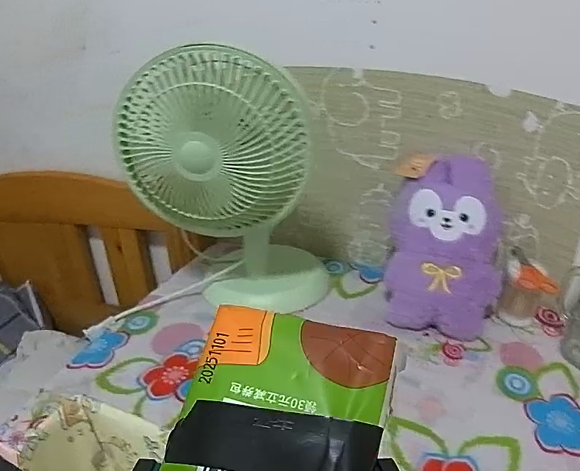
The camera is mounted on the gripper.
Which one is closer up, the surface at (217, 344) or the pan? not in this picture
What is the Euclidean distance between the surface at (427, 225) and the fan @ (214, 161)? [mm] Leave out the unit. 249
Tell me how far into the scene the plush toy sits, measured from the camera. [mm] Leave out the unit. 494
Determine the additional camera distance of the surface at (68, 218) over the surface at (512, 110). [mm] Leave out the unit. 328
